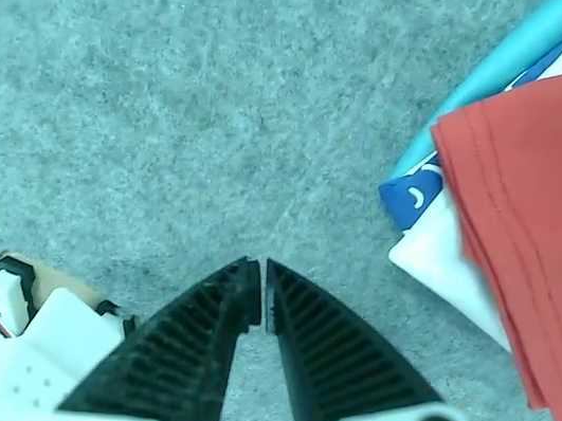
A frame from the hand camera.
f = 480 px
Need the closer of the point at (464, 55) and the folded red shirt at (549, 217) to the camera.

The nearer one is the folded red shirt at (549, 217).

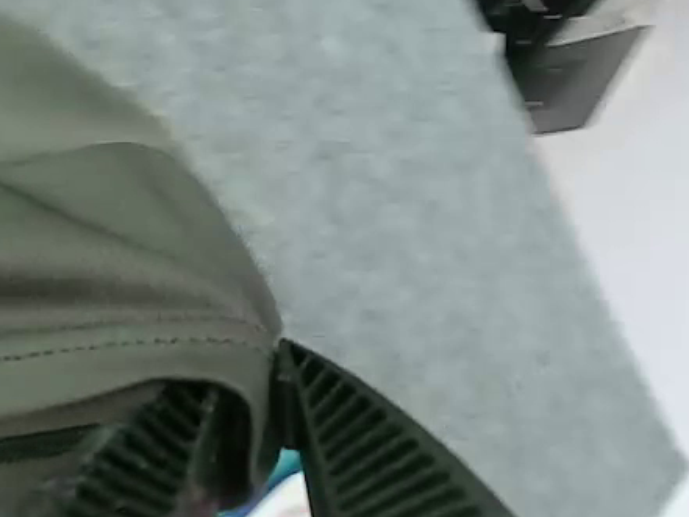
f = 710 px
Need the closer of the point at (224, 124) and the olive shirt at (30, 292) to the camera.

The nearer one is the olive shirt at (30, 292).

